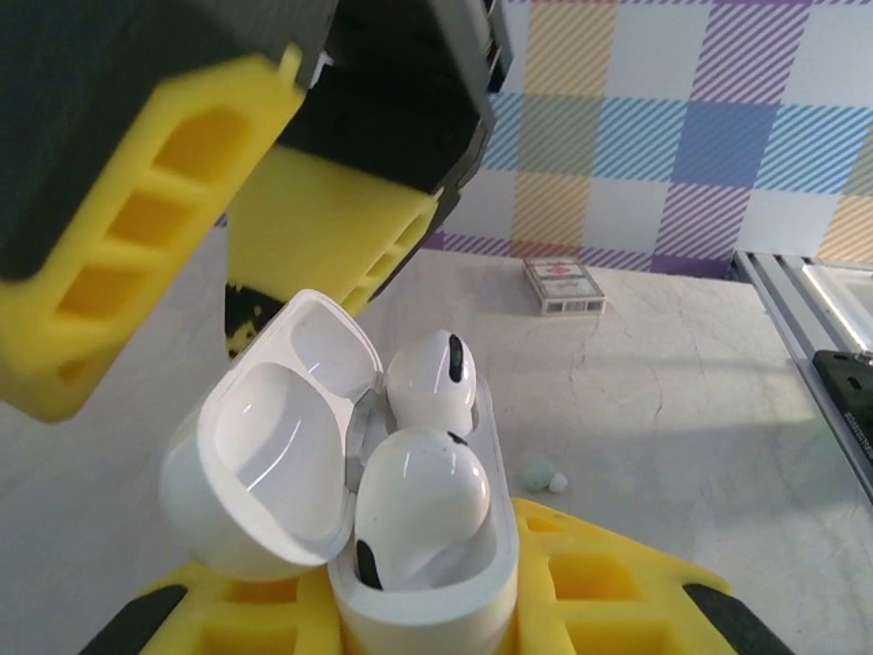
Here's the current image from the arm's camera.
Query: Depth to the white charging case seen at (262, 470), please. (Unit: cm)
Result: Maybe 5.7 centimeters.
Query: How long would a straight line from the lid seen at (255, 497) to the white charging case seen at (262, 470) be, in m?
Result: The distance is about 0.004 meters.
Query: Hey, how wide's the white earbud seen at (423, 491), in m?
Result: I'd say 0.016 meters.
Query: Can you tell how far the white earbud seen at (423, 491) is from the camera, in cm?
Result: It's about 5.9 centimeters away.
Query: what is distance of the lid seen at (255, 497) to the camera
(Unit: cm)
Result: It's about 5.3 centimeters away.
